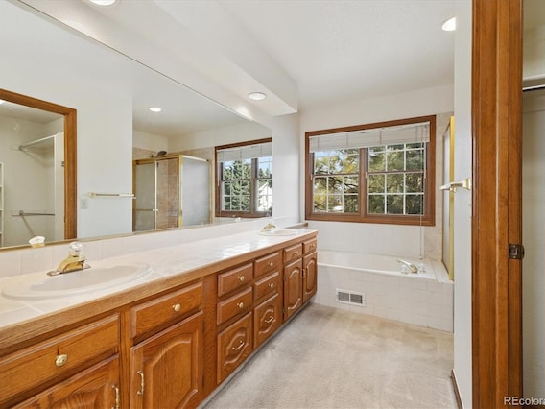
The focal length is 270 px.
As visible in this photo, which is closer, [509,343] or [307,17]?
[509,343]

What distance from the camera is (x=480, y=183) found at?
111 centimetres

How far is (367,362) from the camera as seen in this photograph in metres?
2.05

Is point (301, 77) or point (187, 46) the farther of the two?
point (301, 77)

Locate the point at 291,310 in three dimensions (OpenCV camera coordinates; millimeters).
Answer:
(162, 950, 2461)

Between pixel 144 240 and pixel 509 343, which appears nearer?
pixel 509 343

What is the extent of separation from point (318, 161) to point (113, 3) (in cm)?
315

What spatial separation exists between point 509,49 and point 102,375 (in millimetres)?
1870

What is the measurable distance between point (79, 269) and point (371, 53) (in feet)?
8.89

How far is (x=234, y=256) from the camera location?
1660mm

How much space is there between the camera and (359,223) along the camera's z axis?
12.4 feet

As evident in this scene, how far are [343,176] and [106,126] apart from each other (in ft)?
10.1

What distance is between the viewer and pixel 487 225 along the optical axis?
1.09 m

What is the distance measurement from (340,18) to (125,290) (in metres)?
2.17

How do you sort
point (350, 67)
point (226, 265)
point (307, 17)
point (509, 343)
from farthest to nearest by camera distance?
point (350, 67) > point (307, 17) > point (226, 265) > point (509, 343)

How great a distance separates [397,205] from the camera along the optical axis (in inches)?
142

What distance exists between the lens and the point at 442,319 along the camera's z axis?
8.57 ft

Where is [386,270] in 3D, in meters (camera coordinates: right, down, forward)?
(1.33, 0.78, 3.30)

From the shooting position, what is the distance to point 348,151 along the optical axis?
12.7 ft

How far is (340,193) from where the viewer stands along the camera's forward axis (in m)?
3.94

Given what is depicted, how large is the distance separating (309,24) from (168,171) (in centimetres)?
150

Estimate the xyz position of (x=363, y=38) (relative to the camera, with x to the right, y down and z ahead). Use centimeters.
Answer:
(72, -133, 222)

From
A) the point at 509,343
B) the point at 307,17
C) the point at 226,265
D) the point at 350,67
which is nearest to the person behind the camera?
the point at 509,343
